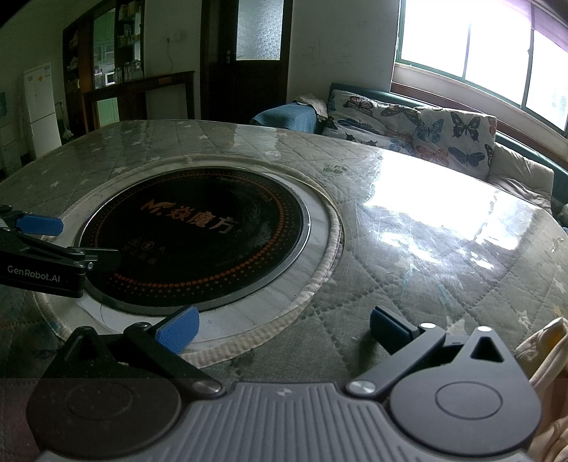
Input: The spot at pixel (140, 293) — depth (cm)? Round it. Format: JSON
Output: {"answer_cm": 16}
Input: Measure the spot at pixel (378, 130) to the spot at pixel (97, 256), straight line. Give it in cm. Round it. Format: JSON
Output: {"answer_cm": 168}
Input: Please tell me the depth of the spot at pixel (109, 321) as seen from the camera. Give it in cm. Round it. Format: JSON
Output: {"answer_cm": 14}
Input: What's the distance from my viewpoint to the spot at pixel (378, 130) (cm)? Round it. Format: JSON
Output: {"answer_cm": 148}
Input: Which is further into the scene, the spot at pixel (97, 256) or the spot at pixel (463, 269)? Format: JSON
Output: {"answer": "spot at pixel (463, 269)"}
